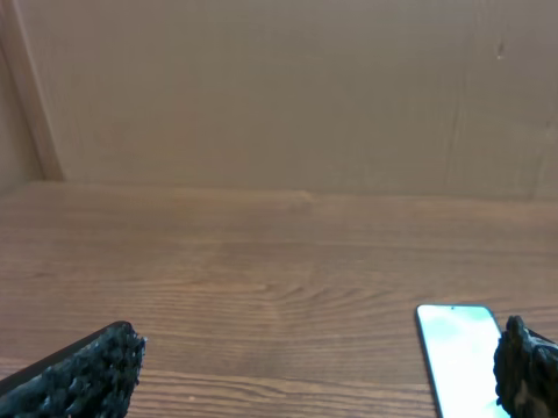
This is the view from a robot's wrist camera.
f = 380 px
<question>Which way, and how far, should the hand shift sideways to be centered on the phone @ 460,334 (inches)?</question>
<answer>That's 5.0 inches to the right.</answer>
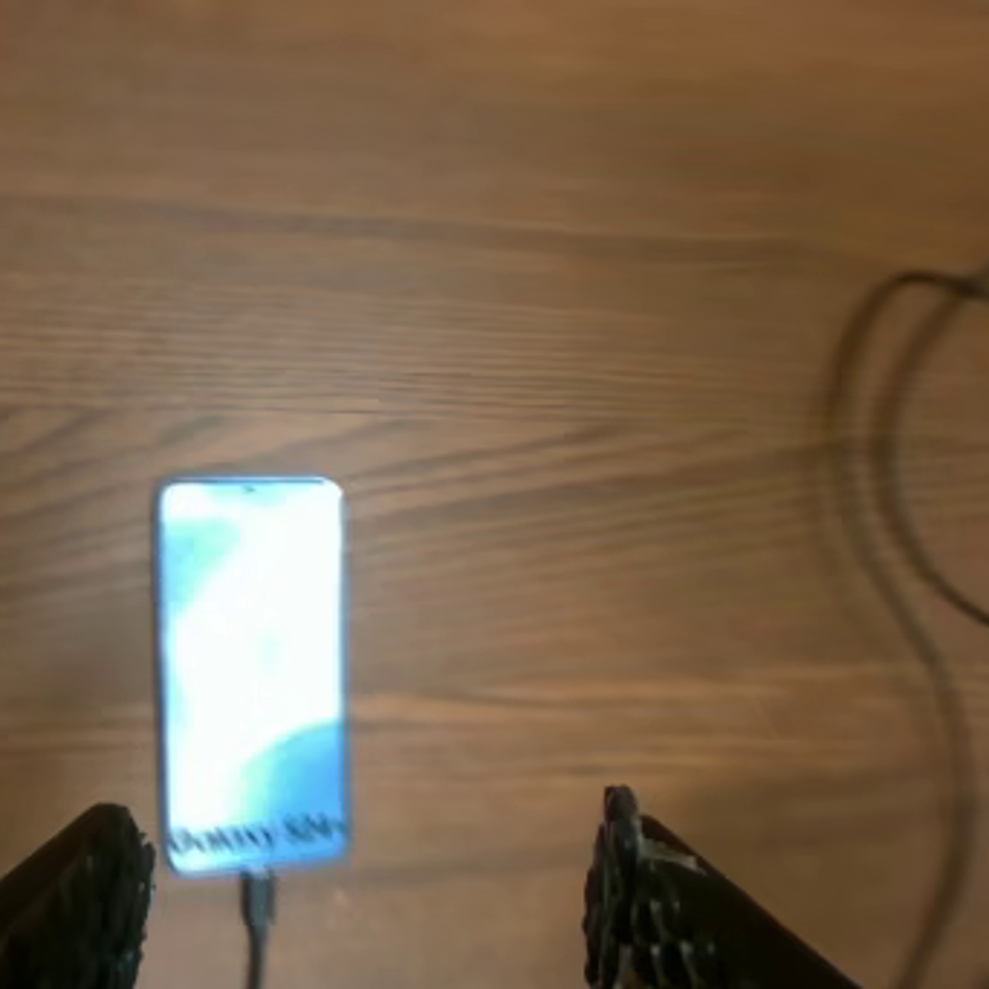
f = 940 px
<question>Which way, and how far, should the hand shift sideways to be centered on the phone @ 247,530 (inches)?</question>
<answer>That's 2.2 inches to the left.</answer>
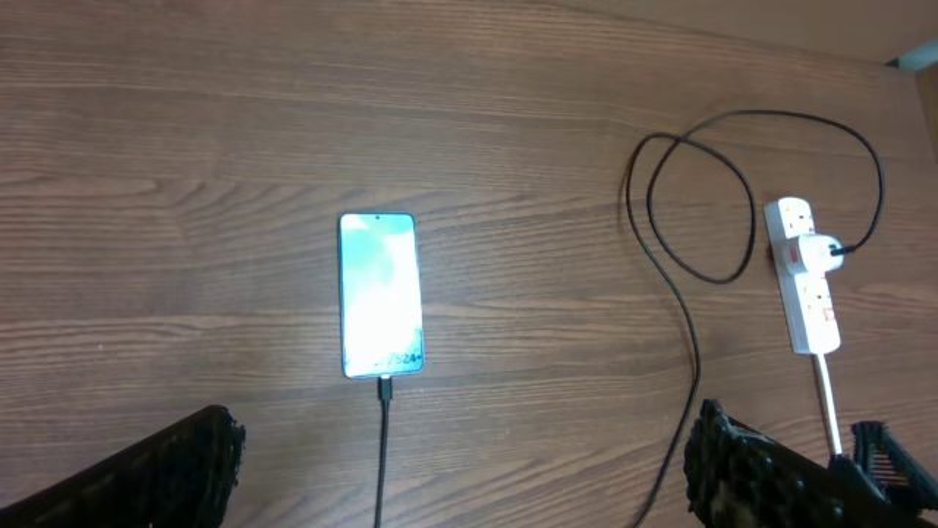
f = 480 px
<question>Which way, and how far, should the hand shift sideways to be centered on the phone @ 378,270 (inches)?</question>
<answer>That's 3.5 inches to the left.</answer>
